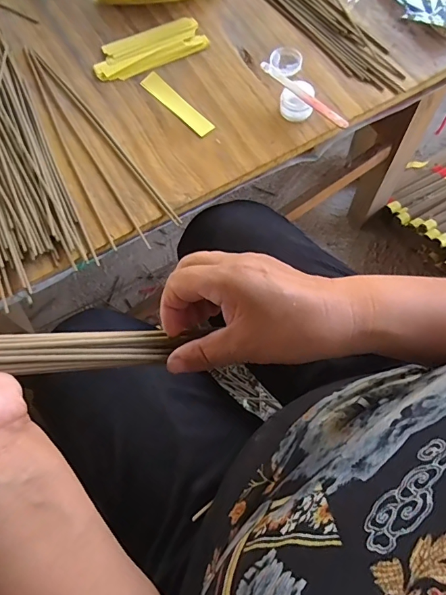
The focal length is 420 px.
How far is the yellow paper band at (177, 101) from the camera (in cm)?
49.2
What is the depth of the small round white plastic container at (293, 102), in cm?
47.0
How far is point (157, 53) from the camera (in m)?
0.51
